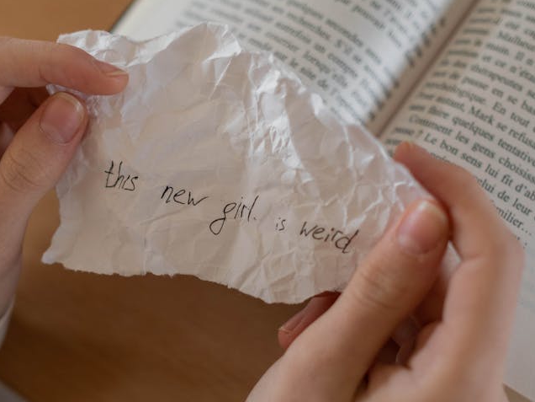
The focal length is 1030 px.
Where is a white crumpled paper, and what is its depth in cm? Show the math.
Pixel: (221, 172)
Edge pixels: (82, 141), (400, 209)
Apparent size = √((400 − 82)² + (209 − 141)²) = 325 px
Real size ≈ 11.7 cm
Depth = focal length × real size / apparent size = 1030 × 11.7 / 325 = 37.1 cm
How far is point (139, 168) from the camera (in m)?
0.376
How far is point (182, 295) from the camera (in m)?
0.447
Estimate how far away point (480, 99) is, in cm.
41.9
